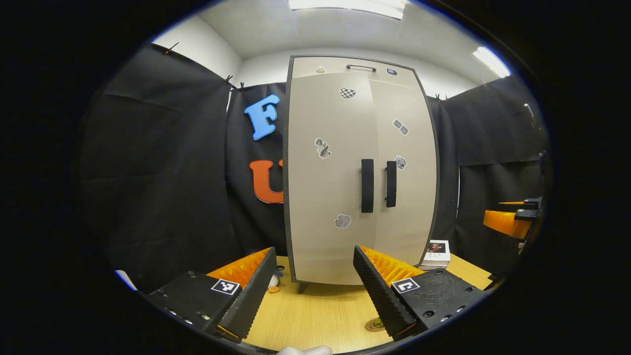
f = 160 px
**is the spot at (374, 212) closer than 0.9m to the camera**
Yes

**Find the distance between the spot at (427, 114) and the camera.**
0.412m

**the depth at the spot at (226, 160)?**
1.009m

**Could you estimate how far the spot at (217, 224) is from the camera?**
0.861m

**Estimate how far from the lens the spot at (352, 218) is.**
0.430m

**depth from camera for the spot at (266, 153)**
1.058m

